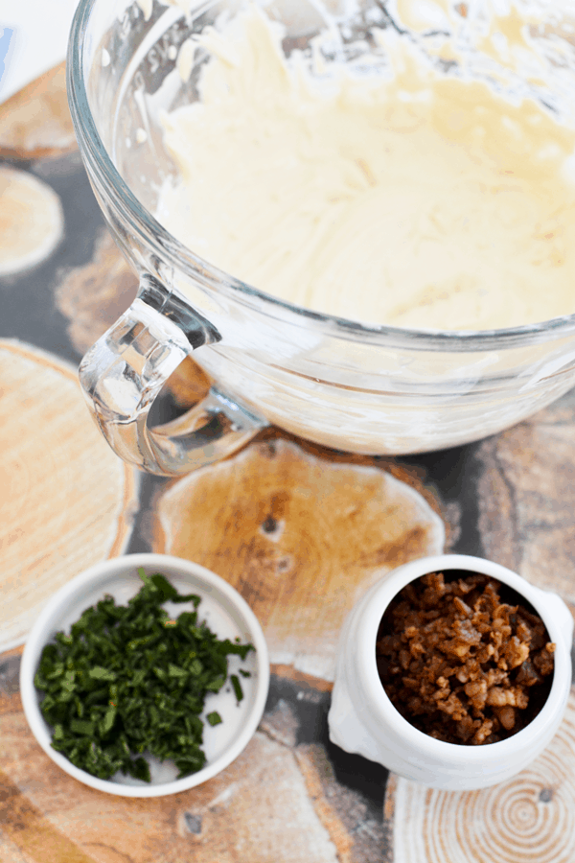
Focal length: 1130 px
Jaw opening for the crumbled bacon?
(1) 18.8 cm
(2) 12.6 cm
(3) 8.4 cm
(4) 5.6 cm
4
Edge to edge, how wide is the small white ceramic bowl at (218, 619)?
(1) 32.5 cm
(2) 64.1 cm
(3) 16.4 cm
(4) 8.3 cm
4
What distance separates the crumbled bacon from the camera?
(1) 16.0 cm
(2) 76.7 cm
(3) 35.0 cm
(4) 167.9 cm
3
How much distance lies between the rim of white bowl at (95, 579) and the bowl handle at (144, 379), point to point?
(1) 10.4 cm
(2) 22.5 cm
1
